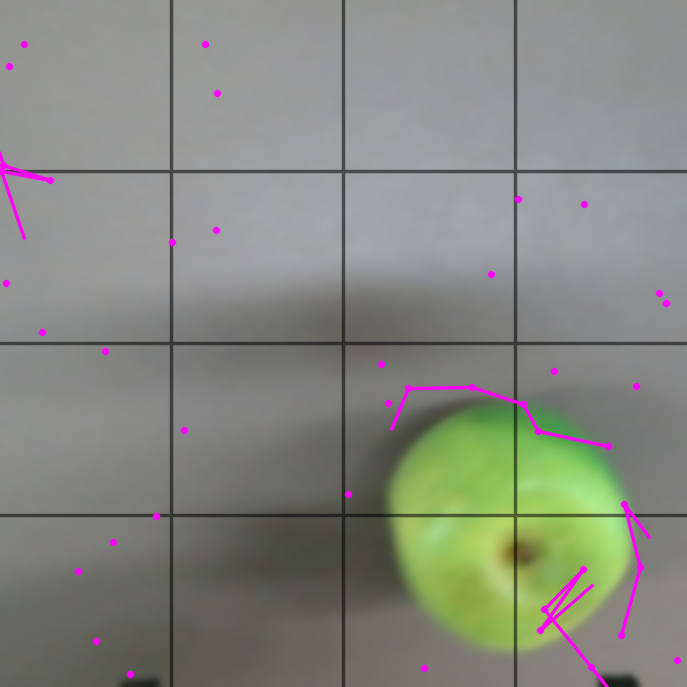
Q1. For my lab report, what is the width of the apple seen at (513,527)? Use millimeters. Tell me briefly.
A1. The width across the apple seen at (513,527) works out to 75 mm.

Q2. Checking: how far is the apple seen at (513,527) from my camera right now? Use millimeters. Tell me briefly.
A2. Relative to the camera, the apple seen at (513,527) sits at a depth of 226 mm.

